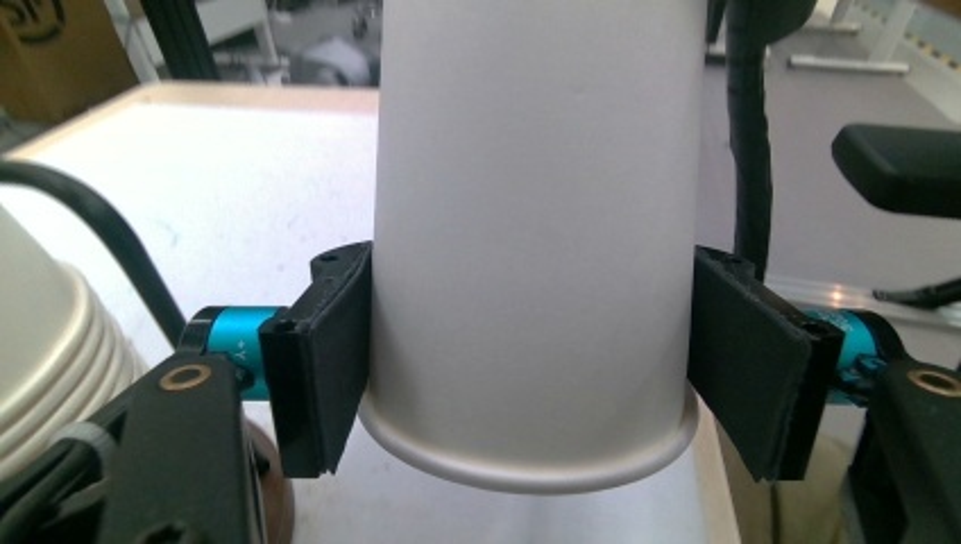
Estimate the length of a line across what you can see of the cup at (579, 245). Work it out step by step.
Real span ~ 5.7 cm
Endpoints: (374, 241), (691, 248)
Span in pixels = sqrt((691 - 374)**2 + (248 - 241)**2) = 317 px
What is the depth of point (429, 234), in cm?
8.1
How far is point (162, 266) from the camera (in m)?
0.298
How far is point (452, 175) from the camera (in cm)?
7.8
